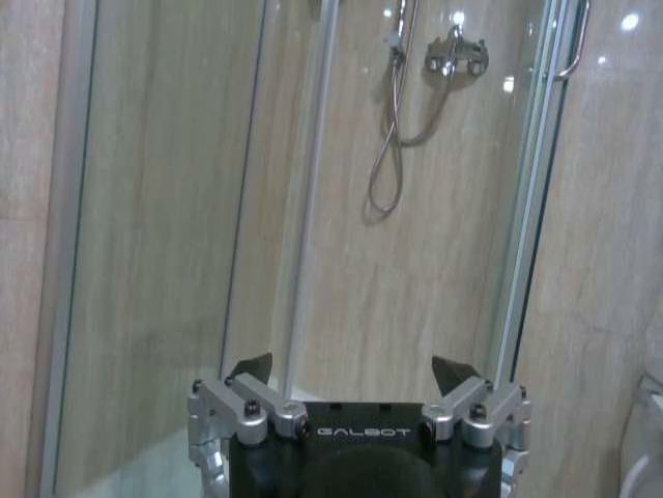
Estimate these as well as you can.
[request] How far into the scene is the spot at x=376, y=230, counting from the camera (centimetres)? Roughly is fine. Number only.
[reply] 121
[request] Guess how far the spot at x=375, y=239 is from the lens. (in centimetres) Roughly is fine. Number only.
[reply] 121
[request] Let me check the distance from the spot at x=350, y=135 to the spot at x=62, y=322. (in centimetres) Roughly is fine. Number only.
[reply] 93
